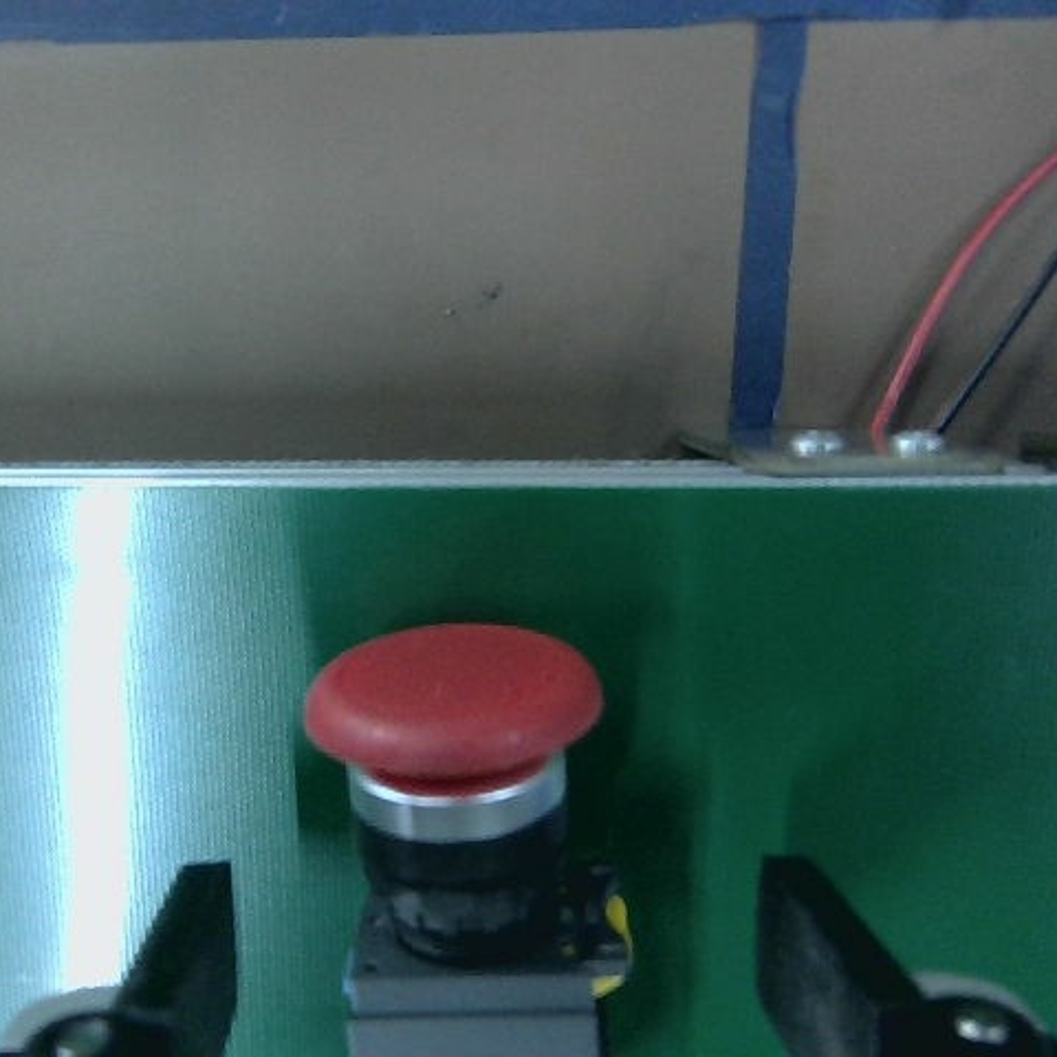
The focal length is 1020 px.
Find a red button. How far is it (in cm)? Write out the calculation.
Pixel: (443, 705)
Opposite edges: (307, 709), (600, 709)
Size in the image = 600 - 307 = 293 px
Real size ≈ 4.1 cm
Depth = focal length × real size / size in the image = 1020 × 4.1 / 293 = 14.3 cm
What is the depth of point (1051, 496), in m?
0.14
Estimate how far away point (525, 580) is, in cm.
15.4
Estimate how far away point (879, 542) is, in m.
0.15
